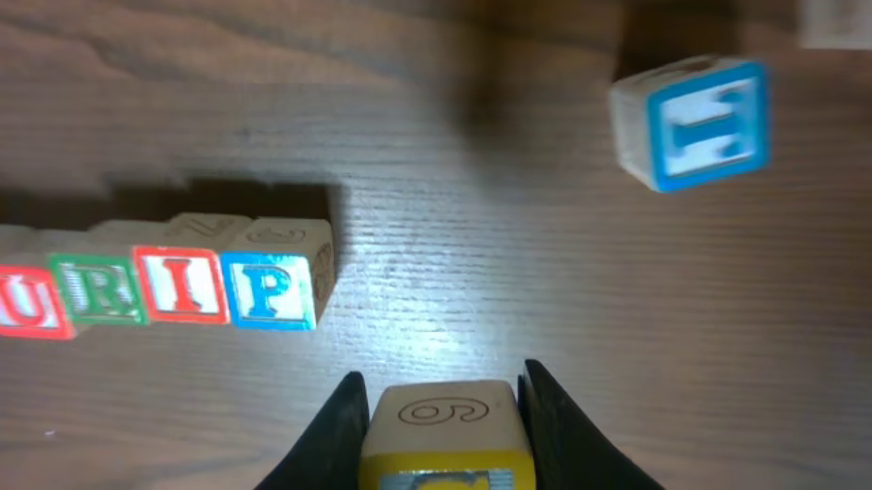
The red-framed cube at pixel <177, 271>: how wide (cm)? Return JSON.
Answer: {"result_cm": 2.9}
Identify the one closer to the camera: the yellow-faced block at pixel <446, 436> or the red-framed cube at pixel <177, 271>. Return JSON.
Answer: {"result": "yellow-faced block"}
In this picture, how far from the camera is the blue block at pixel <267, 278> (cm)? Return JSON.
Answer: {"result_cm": 14.6}
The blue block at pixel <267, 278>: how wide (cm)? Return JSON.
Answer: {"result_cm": 2.9}
